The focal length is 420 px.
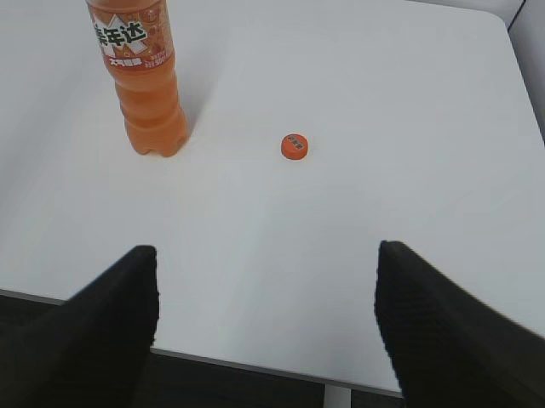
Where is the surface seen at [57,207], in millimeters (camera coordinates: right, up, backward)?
(-213, -19, -413)

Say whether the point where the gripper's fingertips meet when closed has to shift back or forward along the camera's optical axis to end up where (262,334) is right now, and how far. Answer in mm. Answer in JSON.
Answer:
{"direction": "forward", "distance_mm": 233}

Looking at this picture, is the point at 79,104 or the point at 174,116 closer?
the point at 174,116

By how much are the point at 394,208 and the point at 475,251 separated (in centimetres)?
8.6

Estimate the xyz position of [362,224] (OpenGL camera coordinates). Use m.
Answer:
(0.090, -0.038, -0.425)

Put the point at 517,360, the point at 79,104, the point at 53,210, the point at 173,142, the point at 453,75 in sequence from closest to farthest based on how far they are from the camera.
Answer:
1. the point at 517,360
2. the point at 53,210
3. the point at 173,142
4. the point at 79,104
5. the point at 453,75

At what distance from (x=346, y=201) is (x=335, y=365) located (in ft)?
0.547

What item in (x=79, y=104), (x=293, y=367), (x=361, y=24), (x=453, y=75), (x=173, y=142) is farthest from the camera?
(x=361, y=24)

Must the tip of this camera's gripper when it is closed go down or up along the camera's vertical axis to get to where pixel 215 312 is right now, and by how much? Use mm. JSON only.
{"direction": "down", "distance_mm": 82}

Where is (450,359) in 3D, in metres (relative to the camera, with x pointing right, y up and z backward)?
(0.033, -0.032, -0.078)

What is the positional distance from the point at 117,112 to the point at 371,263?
0.335 metres

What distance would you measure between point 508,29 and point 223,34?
0.476 metres

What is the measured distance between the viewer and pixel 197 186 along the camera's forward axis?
17.34 inches

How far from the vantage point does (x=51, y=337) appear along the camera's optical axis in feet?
0.245

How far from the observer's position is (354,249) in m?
0.408

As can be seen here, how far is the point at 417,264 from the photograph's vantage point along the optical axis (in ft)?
0.334

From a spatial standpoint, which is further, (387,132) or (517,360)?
(387,132)

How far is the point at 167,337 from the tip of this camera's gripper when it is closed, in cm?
26.2

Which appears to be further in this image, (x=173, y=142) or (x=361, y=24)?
(x=361, y=24)

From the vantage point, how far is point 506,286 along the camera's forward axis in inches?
15.55

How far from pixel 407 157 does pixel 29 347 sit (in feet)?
1.511

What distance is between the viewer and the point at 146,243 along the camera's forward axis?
1.301 ft

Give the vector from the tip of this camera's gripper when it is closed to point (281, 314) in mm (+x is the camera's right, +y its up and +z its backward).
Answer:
(7, -86, -244)

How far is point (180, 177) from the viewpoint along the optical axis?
0.446 meters

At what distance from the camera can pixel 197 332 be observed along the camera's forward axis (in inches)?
13.84

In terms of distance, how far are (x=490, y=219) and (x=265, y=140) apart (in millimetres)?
257

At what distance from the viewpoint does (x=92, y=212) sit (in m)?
0.412
